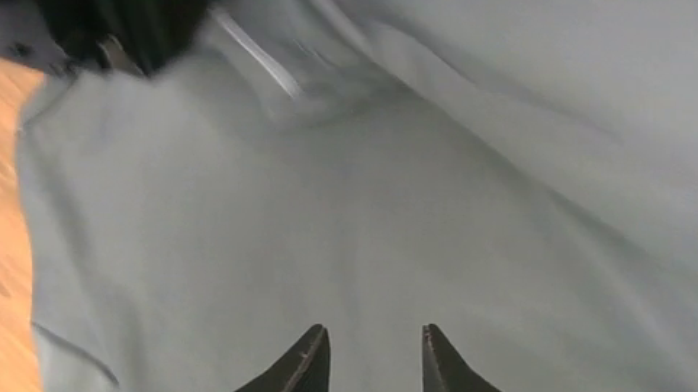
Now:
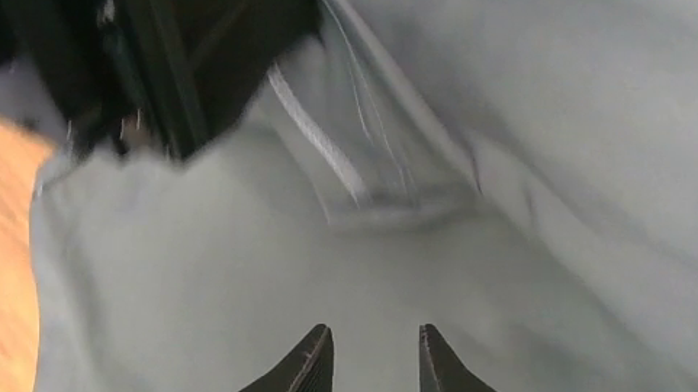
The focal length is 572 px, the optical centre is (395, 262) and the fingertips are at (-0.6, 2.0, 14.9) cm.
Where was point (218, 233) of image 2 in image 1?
[179, 147]
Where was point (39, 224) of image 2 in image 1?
[25, 161]
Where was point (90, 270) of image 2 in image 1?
[72, 200]
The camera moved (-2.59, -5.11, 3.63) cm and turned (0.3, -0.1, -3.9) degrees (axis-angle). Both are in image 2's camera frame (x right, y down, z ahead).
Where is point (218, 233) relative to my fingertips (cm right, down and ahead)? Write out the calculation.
Same point in image 1: (179, 147)
Lens distortion: small
With the camera's turn undone = (179, 147) rotated by (-0.3, 0.1, 3.9) degrees = (189, 136)
Disparity in y = 136 − 233 = -97 px
Pixels from centre = 136 − 262 = -126 px
Depth = (focal length × move down − pixels from centre × move ahead) ÷ disparity = (572 × (-5.11) − (-126) × 3.63) ÷ (-97) = (-2922.92 − (-457.38)) ÷ (-97) = -2465.54 ÷ (-97) = 25.4 cm
Right of the camera = (x − centre x) × depth ÷ focal length = (218 − 395) × 25.4 ÷ 572 = -7.9 cm
Down from the camera = (y − centre y) × depth ÷ focal length = (233 − 262) × 25.4 ÷ 572 = -1.3 cm
From the fingertips = (right, down, depth) − fingertips = (-7.9, -1.3, 25.4) − (-0.6, 2.0, 14.9) = (-7.3, -3.3, 10.5) cm
Between the fingers? no
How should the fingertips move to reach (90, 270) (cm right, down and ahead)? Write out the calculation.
Same point in image 1: (72, 200)
Lens distortion: small
With the camera's turn undone = (72, 200) rotated by (-0.3, 0.1, 3.9) degrees = (78, 181)
Disparity in y = 181 − 270 = -89 px
Pixels from centre = 181 − 262 = -81 px
Depth = (focal length × move down − pixels from centre × move ahead) ÷ disparity = (572 × (-5.11) − (-81) × 3.63) ÷ (-89) = (-2922.92 − (-294.03)) ÷ (-89) = -2628.89 ÷ (-89) = 29.5 cm
Right of the camera ≈ -15.9 cm
Down from the camera ≈ 0.4 cm
From the fingertips = (right, down, depth) − fingertips = (-15.9, 0.4, 29.5) − (-0.6, 2.0, 14.9) = (-15.3, -1.6, 14.6) cm
Between the fingers? no
